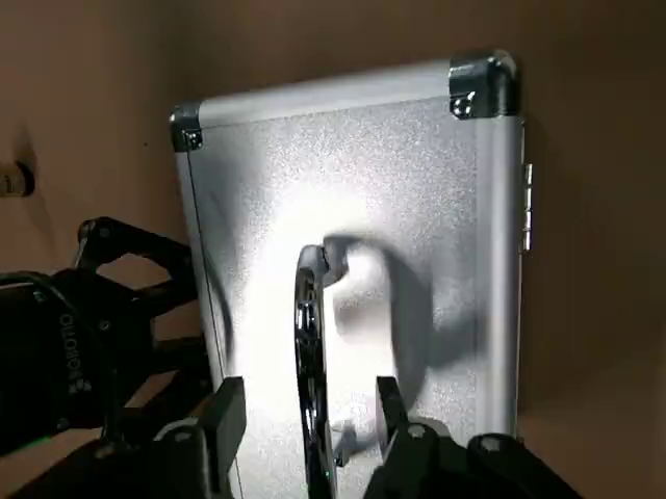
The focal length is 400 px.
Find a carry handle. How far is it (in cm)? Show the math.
Pixel: (308, 323)
Opposite edges: (296, 373), (326, 372)
Size in pixels = sqrt((326 - 296)**2 + (373 - 372)**2) = 30 px
True size ~ 1.1 cm
Distance = focal length * true size / size in pixels = 400 * 1.1 / 30 = 14.7 cm
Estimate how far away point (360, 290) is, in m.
0.176
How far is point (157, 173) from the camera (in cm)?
42.0
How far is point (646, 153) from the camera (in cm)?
24.5
